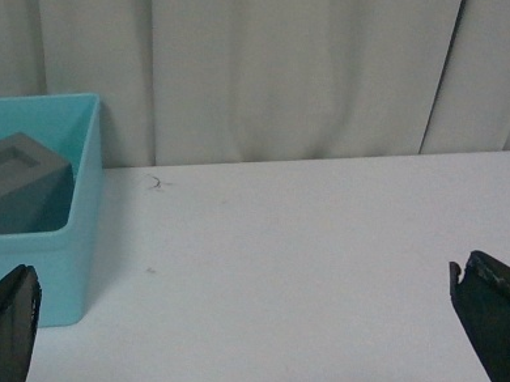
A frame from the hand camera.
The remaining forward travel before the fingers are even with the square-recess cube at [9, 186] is 29 cm.
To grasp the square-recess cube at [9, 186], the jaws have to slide left.
